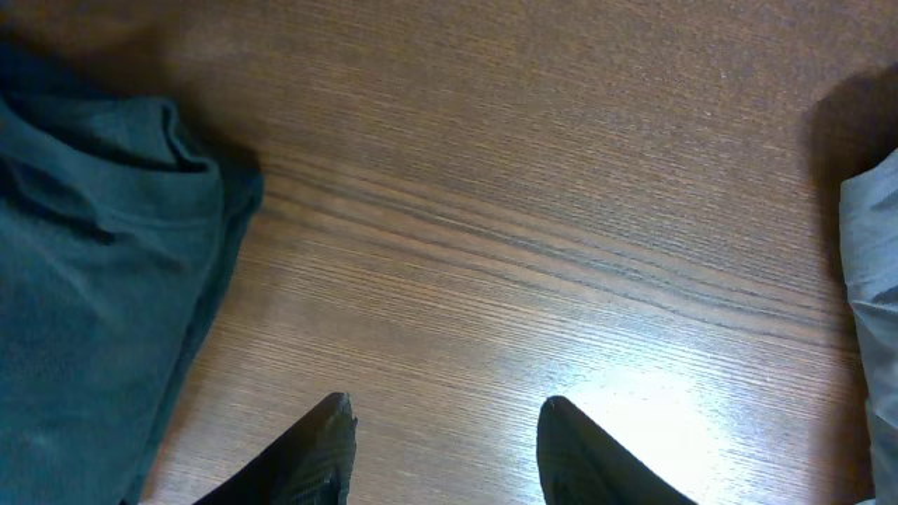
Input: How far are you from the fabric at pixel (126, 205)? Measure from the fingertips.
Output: 7.8 inches.
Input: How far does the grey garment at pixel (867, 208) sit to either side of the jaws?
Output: 7.5 inches to the right.
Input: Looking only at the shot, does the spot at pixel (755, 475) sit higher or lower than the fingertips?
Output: Lower.
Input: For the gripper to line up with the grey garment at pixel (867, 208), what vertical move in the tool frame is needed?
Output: 0.2 inches up.
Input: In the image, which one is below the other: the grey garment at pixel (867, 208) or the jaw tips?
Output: The jaw tips.
